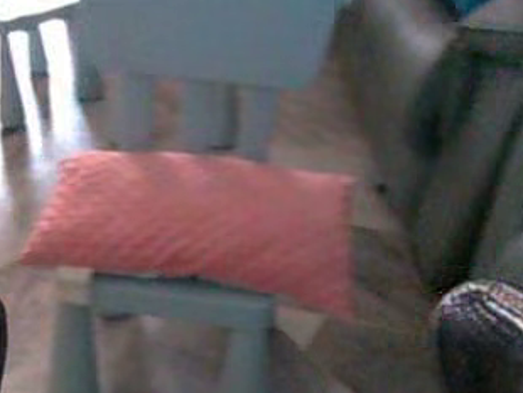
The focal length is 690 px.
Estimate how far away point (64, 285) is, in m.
0.853
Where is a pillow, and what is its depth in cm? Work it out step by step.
Location: (226, 220)
Edge pixels: (52, 197), (350, 247)
Span in the image = sqrt((350 - 52)**2 + (247 - 197)**2) = 302 px
Actual span ~ 38.3 cm
Depth = focal length * actual span / span in the image = 690 * 38.3 / 302 = 87.5 cm
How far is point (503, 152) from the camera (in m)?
0.947
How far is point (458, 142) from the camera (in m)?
1.097
